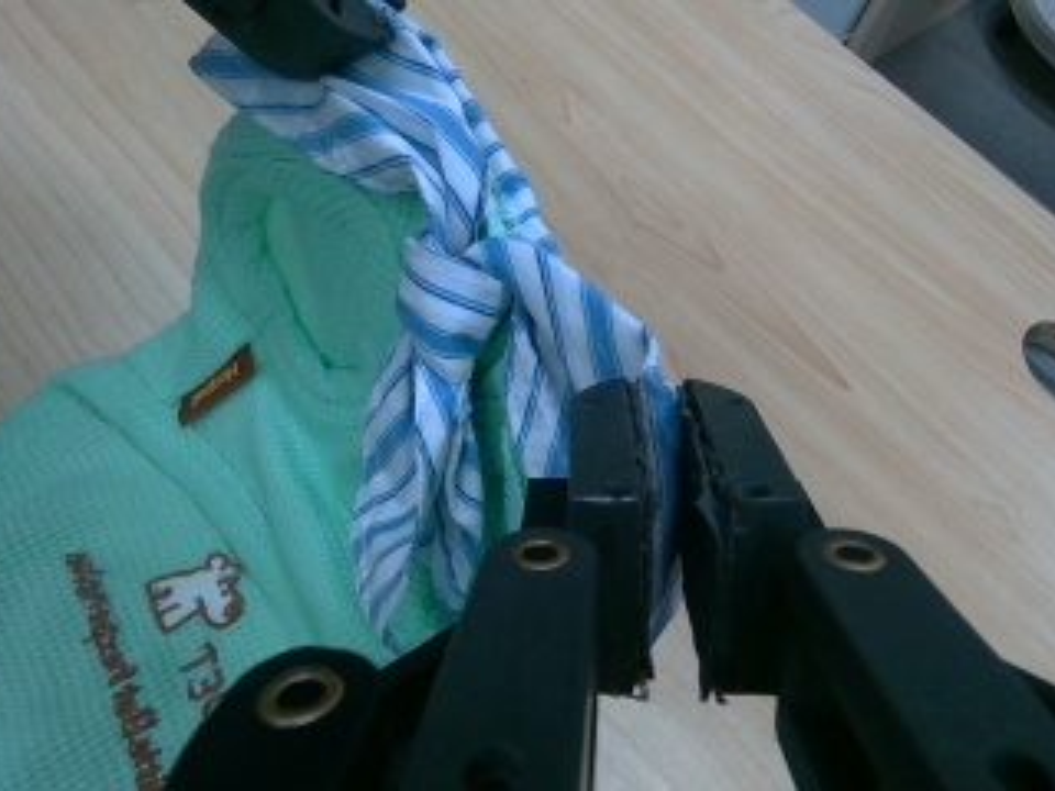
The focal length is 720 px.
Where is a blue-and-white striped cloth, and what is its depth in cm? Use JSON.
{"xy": [384, 123], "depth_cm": 12.7}
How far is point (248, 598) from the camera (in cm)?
20.3
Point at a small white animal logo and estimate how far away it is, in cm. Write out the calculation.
Position in the image: (196, 591)
Edge pixels: (189, 572), (211, 623)
Size in pixels = sqrt((211 - 189)^2 + (623 - 572)^2) = 56 px
Physical size ≈ 1.6 cm
Distance = focal length * physical size / size in pixels = 720 * 1.6 / 56 = 20.6 cm
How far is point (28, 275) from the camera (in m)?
0.235
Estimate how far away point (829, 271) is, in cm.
31.8
